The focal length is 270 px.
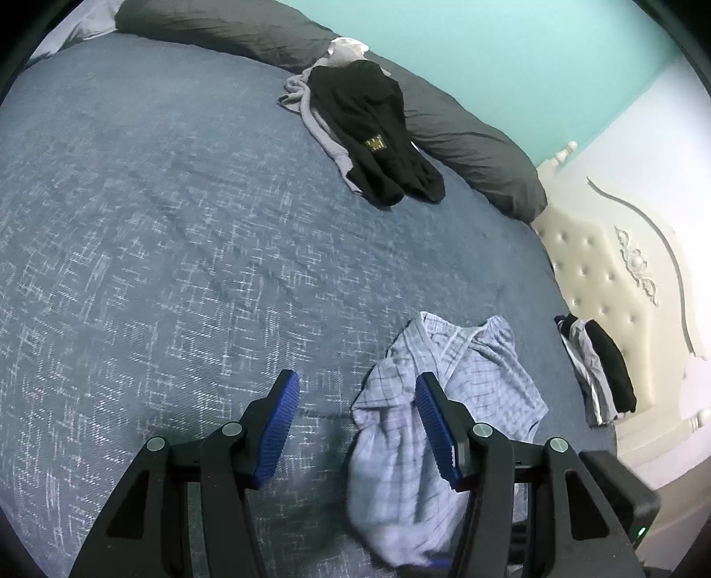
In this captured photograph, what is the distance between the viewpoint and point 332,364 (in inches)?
8.31

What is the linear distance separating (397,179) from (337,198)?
14.3cm

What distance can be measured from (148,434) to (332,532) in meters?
0.137

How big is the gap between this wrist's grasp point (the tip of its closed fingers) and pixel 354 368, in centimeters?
9.3

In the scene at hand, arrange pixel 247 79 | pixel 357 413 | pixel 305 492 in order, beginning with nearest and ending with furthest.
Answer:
pixel 305 492 → pixel 357 413 → pixel 247 79

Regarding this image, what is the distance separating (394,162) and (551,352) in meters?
0.589

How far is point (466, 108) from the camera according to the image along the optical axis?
2.868ft

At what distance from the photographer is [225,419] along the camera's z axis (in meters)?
0.145

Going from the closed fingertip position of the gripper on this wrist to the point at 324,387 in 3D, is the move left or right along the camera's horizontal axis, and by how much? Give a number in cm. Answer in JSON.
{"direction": "left", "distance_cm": 2.4}

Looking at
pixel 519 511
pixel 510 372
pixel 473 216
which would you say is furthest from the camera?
pixel 473 216

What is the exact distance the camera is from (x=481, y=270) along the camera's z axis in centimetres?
52.6

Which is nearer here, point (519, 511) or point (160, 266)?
point (160, 266)

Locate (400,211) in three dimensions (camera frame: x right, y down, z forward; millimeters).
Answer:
(71, -150, 429)

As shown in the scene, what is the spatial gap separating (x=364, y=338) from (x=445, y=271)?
0.231 metres

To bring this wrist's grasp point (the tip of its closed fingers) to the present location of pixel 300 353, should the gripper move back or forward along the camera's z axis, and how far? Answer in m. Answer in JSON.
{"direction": "forward", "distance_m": 0.069}

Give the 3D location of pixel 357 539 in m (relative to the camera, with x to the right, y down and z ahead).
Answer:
(0.000, 0.173, 0.145)

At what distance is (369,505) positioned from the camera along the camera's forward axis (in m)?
0.151

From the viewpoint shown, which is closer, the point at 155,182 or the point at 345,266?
the point at 155,182

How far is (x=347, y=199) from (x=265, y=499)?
1.127 ft

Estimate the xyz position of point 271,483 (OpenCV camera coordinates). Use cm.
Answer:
(-5.5, 11.6, 14.2)

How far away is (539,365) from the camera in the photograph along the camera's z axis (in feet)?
1.598

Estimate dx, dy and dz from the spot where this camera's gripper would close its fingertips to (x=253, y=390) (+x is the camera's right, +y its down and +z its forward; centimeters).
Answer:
(-6.9, 2.3, 3.6)

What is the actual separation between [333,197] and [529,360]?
1.549 feet

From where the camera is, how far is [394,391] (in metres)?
0.206

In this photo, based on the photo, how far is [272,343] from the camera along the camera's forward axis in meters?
0.189

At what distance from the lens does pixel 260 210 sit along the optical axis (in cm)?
24.5

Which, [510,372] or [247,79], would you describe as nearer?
[510,372]
